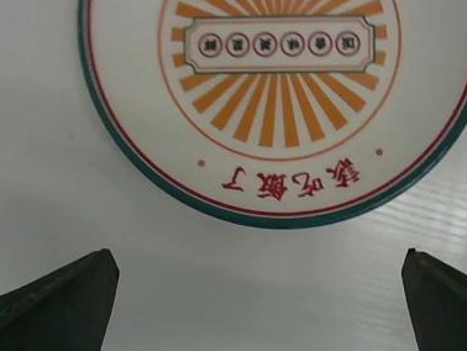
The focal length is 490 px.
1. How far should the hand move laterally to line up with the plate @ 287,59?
12 mm to the right.
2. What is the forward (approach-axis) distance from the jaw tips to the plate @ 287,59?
131 mm along the approach axis.
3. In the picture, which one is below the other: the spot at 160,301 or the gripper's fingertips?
The spot at 160,301 appears below the gripper's fingertips in the picture.
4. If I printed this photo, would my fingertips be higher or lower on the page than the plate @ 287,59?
The fingertips are lower in the photo.
